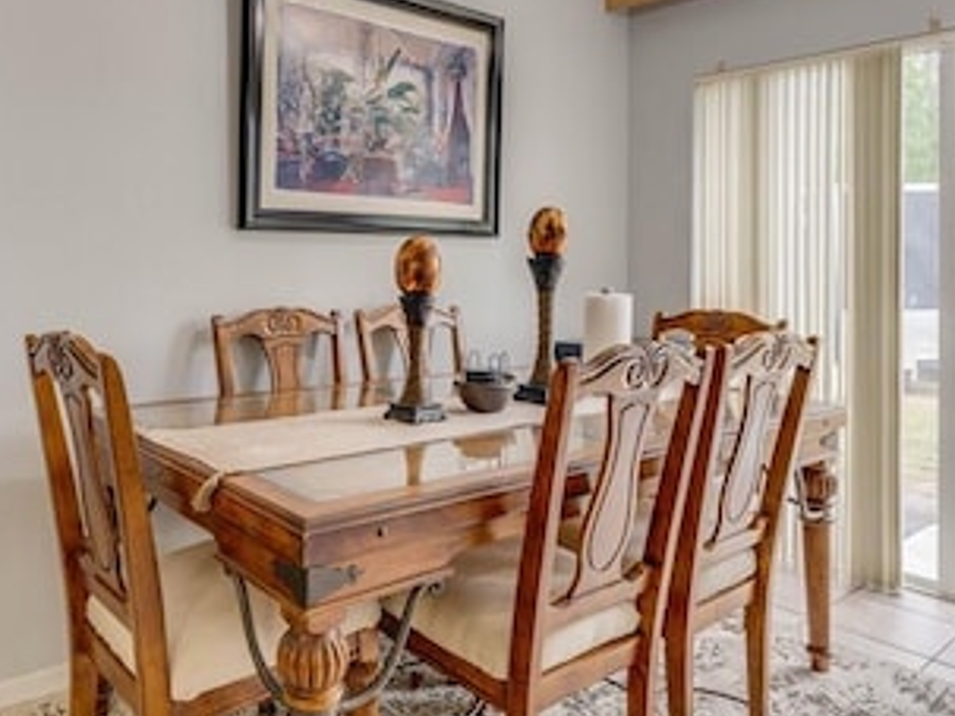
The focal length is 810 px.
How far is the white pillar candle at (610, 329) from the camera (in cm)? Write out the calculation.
Opposite edges: (597, 290), (597, 355)
True size ≈ 17.6 cm
Size in the image = 355 - 290 = 65 px
Depth = focal length · true size / size in the image = 810 · 17.6 / 65 = 219.3 cm
